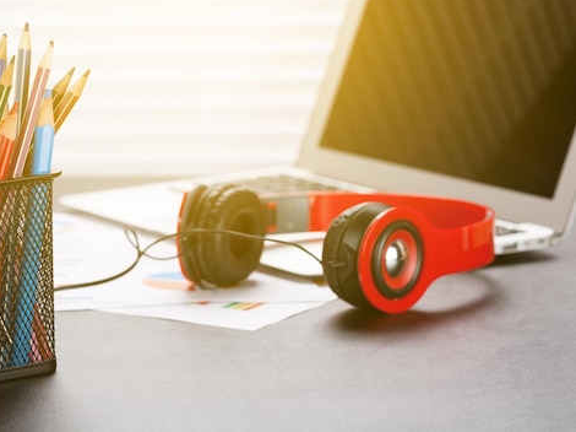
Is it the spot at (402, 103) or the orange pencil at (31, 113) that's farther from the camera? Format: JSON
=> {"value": "spot at (402, 103)"}
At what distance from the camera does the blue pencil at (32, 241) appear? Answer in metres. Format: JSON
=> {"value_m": 0.963}
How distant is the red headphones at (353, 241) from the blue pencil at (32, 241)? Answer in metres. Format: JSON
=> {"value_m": 0.194}
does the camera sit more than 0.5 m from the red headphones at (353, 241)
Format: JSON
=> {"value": true}
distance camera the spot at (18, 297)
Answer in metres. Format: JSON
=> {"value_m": 0.952}
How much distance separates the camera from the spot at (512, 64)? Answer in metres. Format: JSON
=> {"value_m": 1.315}
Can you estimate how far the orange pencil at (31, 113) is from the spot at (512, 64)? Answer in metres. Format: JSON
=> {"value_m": 0.467}
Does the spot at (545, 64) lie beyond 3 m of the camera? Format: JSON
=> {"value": false}
